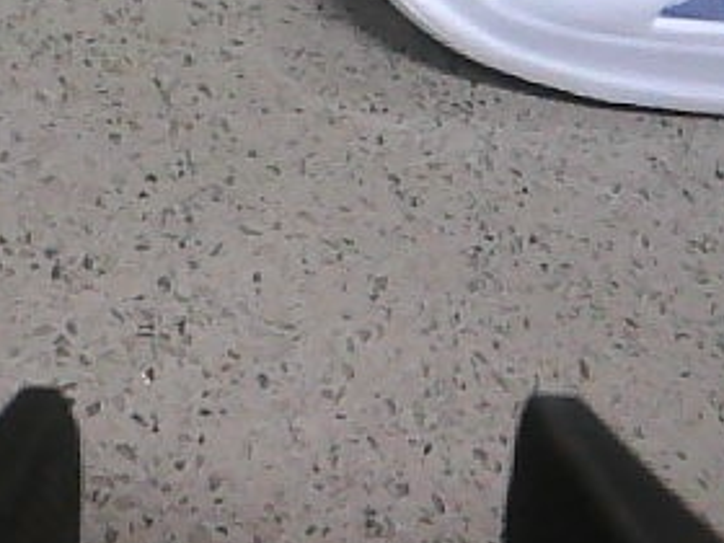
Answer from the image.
What distance is the spot at pixel <383, 376> from the camera at?
Answer: The camera is separated from the spot at pixel <383, 376> by 9.6 inches.
How far off is the spot at pixel <14, 208> from whoever took this picture?
Answer: Seen from the camera, the spot at pixel <14, 208> lies at a depth of 9.0 inches.
Does the spot at pixel <249, 523> appear deeper in the image than the spot at pixel <619, 407>?
Answer: no
